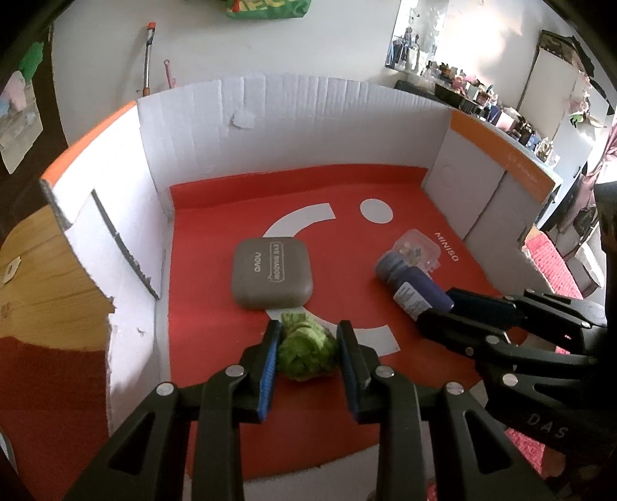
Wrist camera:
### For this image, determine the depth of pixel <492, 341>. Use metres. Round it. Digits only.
0.08

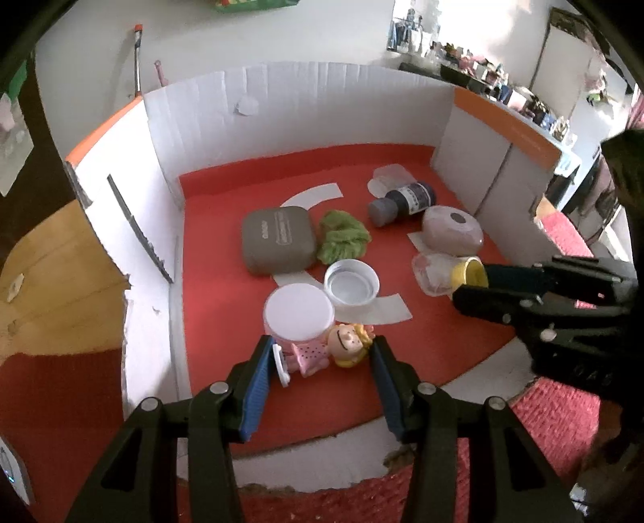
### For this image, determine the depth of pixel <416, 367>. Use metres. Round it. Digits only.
0.13

